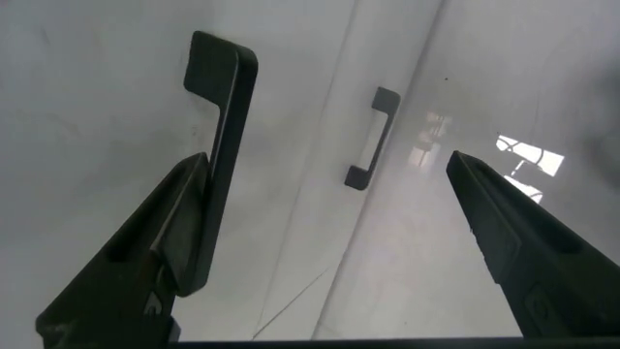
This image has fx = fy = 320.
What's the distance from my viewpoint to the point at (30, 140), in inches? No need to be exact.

I'd say 3 in.

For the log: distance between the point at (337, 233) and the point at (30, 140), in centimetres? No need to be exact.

About 34 cm, straight-line.

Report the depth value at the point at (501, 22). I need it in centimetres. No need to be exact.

42 cm or so.

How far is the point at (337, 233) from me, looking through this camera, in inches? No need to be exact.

Roughly 15 in.

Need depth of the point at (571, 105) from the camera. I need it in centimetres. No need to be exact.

About 39 cm.

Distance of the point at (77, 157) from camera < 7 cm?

No

